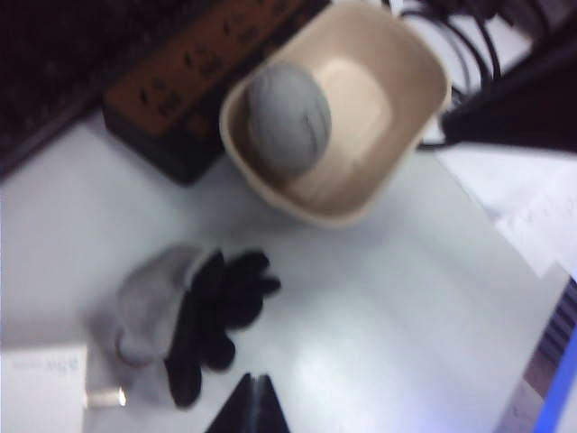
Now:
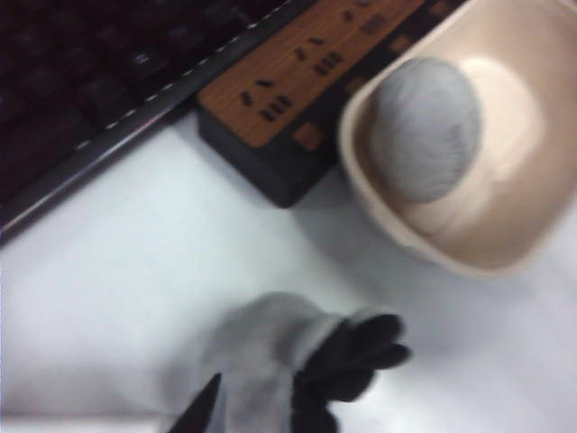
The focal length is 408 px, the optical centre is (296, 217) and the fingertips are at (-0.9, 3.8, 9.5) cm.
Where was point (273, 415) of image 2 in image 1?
[169, 320]
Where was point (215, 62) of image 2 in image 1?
[117, 67]
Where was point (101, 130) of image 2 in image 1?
[21, 128]
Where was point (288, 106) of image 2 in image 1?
[178, 103]
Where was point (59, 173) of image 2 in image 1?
out of view
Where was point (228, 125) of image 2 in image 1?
[130, 119]
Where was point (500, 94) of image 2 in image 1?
[357, 89]
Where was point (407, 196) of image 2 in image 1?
[279, 170]
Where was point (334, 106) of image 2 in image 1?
[217, 102]
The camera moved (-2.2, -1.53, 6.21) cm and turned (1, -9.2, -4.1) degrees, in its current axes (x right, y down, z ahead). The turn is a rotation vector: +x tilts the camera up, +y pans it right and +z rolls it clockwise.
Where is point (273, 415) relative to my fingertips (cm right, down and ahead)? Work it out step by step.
Match in image 1: (169, 320)
Lens distortion: small
With the camera's turn undone = (169, 320) rotated by (-1, 9.2, 4.1) degrees = (231, 317)
Shift in y = 317 - 415 = -98 px
Pixels from centre = 317 - 217 = 100 px
Depth = (focal length · move down - pixels from centre · move ahead) / shift = (408 · (-1.53) - 100 · 6.21) / (-98) = (-624.24 - 621) / (-98) = -1245.24 / (-98) = 12.7 cm
Right of the camera = (x - centre x) · depth / focal length = (273 - 296) · 12.7 / 408 = -0.7 cm
Down from the camera = (y - centre y) · depth / focal length = (415 - 217) · 12.7 / 408 = 6.2 cm
From the fingertips = (right, down, depth) - fingertips = (-0.7, 6.2, 12.7) - (-0.9, 3.8, 9.5) = (0.2, 2.4, 3.2) cm
Would closing now pinch that exact spot? no
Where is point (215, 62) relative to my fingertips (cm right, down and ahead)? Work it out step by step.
Match in image 1: (117, 67)
Lens distortion: small
With the camera's turn undone = (117, 67) rotated by (-1, 9.2, 4.1) degrees = (201, 73)
Shift in x = 201 - 215 = -14 px
Pixels from centre = 201 - 296 = -95 px
Depth = (focal length · move right - pixels from centre · move ahead) / shift = (408 · (-2.2) - (-95) · 6.21) / (-14) = (-897.6 - (-589.95)) / (-14) = -307.65 / (-14) = 22.0 cm
Right of the camera = (x - centre x) · depth / focal length = (215 - 296) · 22.0 / 408 = -4.4 cm
Down from the camera = (y - centre y) · depth / focal length = (62 - 217) · 22.0 / 408 = -8.4 cm
From the fingertips = (right, down, depth) - fingertips = (-4.4, -8.4, 22.0) - (-0.9, 3.8, 9.5) = (-3.5, -12.2, 12.5) cm
Would closing now pinch that exact spot? no
